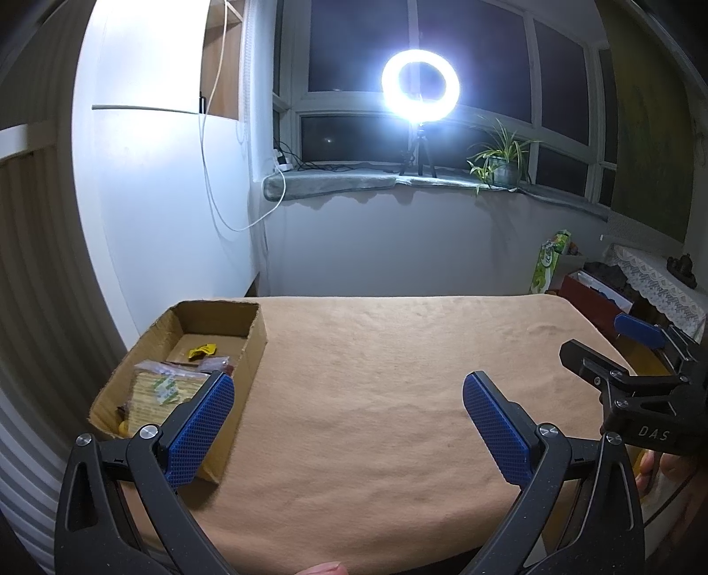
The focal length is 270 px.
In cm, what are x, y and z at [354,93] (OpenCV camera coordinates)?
(2.6, -113.9, 123.5)

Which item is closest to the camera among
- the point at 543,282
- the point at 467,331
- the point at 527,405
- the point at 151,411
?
the point at 151,411

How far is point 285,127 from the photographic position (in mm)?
1286

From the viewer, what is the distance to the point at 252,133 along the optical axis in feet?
2.368

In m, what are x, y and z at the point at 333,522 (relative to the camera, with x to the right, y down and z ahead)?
(-0.014, 0.201, 0.179)

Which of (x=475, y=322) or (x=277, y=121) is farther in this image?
(x=277, y=121)

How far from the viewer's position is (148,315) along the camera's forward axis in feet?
1.103

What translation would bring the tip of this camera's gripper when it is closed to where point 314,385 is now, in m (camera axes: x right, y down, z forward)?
(-0.045, 0.081, 0.201)

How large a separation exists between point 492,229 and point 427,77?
59.7 centimetres

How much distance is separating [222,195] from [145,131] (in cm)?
32.6

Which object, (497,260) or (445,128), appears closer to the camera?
(497,260)

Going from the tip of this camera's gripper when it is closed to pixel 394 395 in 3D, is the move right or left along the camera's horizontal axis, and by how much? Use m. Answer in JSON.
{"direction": "right", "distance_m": 0.056}

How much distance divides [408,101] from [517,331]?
775mm

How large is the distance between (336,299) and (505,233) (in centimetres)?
75.2

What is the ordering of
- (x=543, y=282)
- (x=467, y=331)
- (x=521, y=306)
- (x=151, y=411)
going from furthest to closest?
(x=543, y=282), (x=521, y=306), (x=467, y=331), (x=151, y=411)

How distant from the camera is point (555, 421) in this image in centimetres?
24.8

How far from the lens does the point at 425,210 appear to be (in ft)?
2.765

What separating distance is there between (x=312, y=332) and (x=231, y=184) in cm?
48.7

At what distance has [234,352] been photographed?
0.374 metres

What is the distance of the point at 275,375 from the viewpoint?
34.4cm

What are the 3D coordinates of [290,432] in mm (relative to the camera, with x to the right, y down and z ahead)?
(-65, 151, 266)

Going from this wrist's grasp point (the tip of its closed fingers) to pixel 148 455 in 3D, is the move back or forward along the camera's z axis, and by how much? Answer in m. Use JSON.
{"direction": "back", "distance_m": 0.080}

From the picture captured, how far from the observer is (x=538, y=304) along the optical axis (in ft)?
1.623

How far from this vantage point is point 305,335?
16.60 inches

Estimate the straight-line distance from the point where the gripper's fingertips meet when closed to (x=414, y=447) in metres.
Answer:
0.186

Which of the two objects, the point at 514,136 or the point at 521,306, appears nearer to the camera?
the point at 521,306

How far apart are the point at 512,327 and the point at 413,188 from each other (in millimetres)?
559
